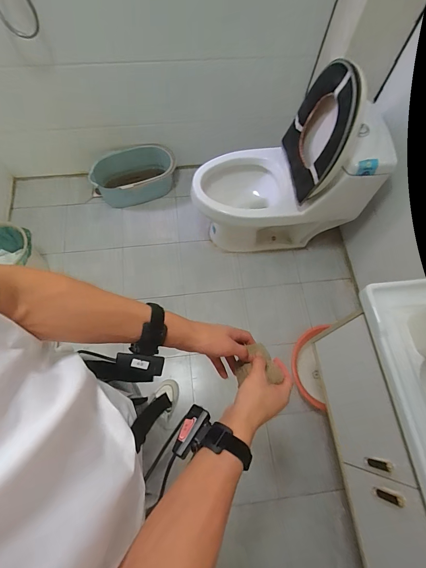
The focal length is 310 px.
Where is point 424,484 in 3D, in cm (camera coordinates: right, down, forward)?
(51.9, 49.2, 76.0)

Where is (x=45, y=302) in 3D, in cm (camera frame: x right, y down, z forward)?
(-19.7, 2.2, 36.4)

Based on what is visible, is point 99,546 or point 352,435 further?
point 352,435

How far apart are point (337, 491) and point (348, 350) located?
1.787ft

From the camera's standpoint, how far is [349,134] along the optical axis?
3.150 feet

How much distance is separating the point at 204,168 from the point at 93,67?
0.611 meters

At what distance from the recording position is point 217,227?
1.678 m

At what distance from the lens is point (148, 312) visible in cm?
44.0

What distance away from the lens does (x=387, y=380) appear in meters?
0.719

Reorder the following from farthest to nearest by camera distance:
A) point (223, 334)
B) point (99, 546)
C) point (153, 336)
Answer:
1. point (223, 334)
2. point (153, 336)
3. point (99, 546)

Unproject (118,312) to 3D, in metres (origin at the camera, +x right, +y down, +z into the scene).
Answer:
(-0.125, 0.037, 0.411)

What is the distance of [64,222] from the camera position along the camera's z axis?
173.5 cm

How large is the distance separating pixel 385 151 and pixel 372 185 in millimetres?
121

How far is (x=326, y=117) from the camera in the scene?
1098 mm

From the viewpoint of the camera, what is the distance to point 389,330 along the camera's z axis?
28.06 inches

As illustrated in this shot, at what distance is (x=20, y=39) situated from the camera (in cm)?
114.3

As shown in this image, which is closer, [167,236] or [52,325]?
[52,325]

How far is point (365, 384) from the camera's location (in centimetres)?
127.1

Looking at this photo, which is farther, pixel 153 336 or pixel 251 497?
pixel 251 497

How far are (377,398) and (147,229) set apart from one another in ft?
4.514

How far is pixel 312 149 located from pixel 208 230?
69.0cm

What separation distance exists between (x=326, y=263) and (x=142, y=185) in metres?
1.087

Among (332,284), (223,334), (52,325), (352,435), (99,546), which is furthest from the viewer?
(332,284)
